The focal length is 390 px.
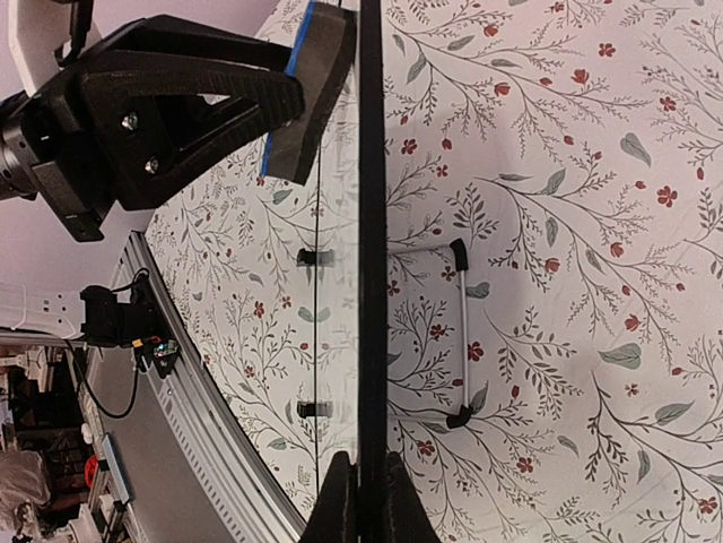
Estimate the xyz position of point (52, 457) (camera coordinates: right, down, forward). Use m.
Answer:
(-2.574, 1.551, 2.195)

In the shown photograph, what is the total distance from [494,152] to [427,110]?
0.08m

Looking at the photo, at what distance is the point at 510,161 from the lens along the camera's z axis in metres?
0.30

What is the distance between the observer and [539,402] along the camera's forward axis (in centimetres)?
26.5

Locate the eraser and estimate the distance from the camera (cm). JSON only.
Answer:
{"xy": [307, 91], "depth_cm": 12.4}

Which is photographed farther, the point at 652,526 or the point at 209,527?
the point at 209,527

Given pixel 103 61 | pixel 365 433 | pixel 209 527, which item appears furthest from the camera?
pixel 209 527

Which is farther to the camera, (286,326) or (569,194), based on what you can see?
(286,326)

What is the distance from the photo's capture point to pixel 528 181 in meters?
0.29

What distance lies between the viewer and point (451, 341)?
0.31m

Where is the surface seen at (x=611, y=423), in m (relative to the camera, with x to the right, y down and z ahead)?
(0.185, 0.114, 0.231)

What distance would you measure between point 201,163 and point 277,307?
0.980ft

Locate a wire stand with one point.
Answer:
(464, 327)

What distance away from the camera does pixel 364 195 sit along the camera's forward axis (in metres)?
0.08

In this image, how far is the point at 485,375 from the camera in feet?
0.96

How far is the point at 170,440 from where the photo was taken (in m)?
0.53

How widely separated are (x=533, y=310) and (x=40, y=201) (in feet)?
2.53

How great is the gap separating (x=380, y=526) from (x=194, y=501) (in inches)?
22.94

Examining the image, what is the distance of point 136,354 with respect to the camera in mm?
611
